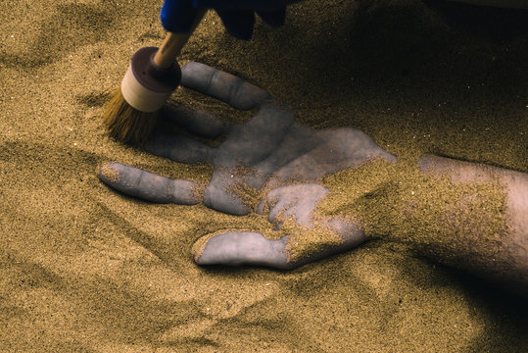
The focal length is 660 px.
**Estimate how far from the lens the brush at x=146, y=89 is. No need to be exact.**
roughly 37 centimeters

**How far is the surface at x=342, y=116 from me, looking through this camera? No need to be exact.**
roughly 41 centimeters

**Distance between the brush at x=146, y=89 and the surface at x=342, y=116 please
No need to be exact.**
roughly 12 centimeters

